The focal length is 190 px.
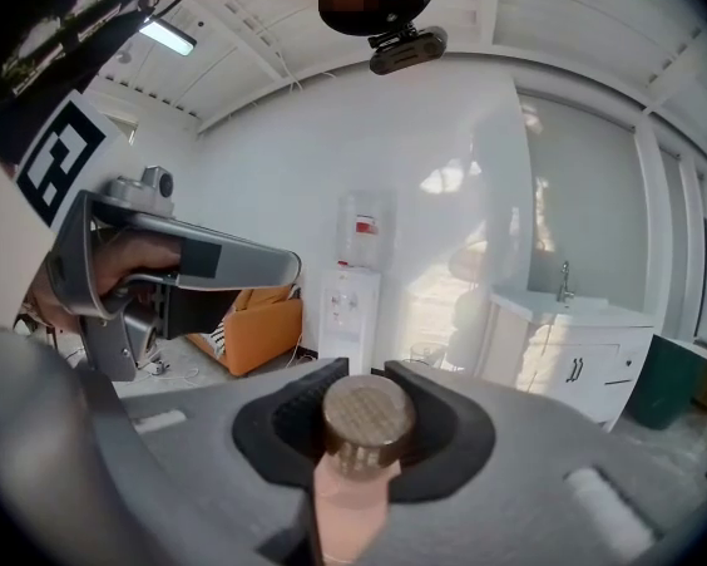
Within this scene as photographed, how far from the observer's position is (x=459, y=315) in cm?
116.4

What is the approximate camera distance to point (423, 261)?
1215 mm

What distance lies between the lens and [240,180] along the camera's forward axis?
178.3 cm

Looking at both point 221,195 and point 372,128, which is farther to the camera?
point 221,195

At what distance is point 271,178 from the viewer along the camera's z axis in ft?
5.27

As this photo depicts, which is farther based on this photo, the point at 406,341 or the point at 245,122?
the point at 245,122

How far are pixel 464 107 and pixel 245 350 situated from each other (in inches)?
90.55

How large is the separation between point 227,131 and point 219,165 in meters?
0.53

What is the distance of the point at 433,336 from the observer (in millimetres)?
1249

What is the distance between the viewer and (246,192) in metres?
1.75

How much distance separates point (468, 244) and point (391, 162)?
794 mm

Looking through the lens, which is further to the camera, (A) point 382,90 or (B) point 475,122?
(A) point 382,90

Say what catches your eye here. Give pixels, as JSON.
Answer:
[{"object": "small container", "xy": [355, 454]}, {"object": "water dispenser", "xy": [352, 284]}]

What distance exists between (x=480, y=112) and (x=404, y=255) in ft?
4.12

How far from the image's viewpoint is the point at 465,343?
3.828 ft

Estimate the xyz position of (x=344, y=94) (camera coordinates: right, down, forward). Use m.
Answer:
(-0.109, -1.688, 1.241)

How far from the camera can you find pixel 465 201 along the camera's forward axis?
105.7cm

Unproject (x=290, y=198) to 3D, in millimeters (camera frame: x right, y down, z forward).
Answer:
(-571, -739, 1544)
